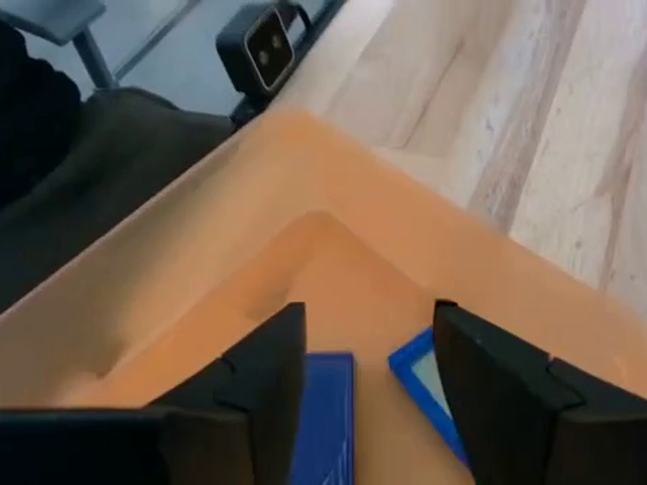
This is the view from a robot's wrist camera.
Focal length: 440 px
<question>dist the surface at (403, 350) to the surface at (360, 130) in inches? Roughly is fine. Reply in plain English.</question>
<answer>The vector from the surface at (403, 350) to the surface at (360, 130) has a length of 6 inches.</answer>
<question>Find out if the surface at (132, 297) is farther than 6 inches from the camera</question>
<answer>yes</answer>
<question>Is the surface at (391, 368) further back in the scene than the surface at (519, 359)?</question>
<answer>yes</answer>
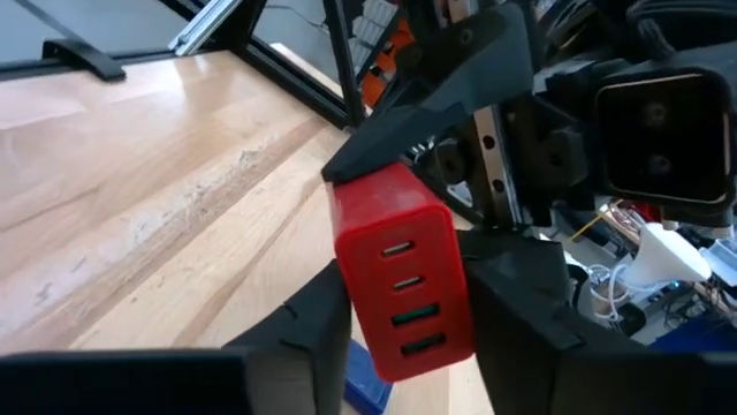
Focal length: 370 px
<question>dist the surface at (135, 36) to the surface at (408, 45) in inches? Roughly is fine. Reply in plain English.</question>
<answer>The vector from the surface at (135, 36) to the surface at (408, 45) has a length of 16 inches.</answer>
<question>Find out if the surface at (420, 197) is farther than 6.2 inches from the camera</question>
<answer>no</answer>
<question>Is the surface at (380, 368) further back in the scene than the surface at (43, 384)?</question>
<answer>yes</answer>
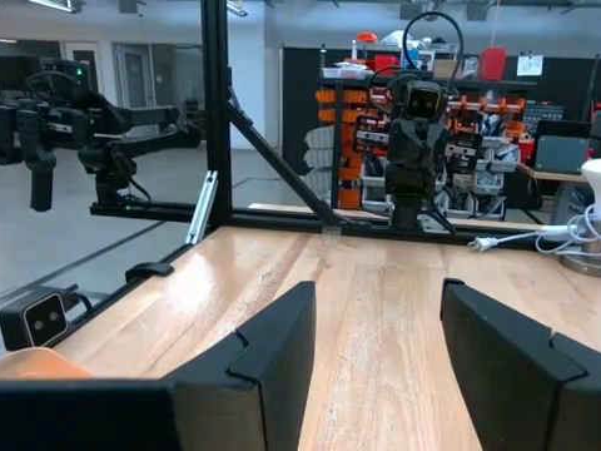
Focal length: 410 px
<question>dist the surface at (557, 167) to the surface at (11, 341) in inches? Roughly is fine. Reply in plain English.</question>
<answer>The vector from the surface at (557, 167) to the surface at (11, 341) has a length of 92 inches.</answer>
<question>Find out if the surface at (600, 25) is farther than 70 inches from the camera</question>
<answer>yes</answer>
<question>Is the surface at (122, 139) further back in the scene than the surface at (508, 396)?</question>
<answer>yes</answer>
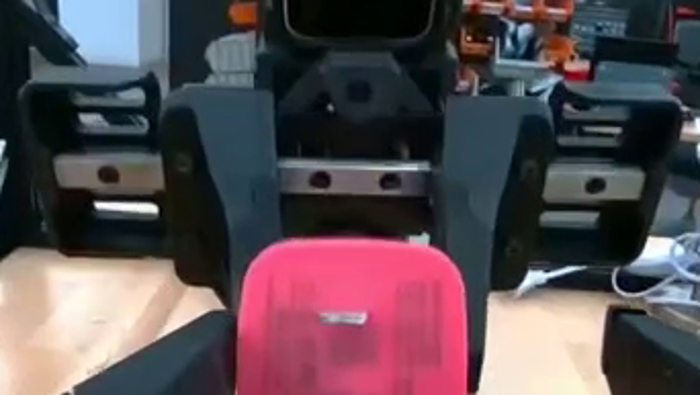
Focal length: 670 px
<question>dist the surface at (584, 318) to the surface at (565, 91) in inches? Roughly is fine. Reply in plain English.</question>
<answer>The vector from the surface at (584, 318) to the surface at (565, 91) has a length of 19 inches.</answer>
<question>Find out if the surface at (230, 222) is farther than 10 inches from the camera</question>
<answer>no</answer>
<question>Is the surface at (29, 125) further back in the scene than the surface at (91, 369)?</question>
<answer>no</answer>
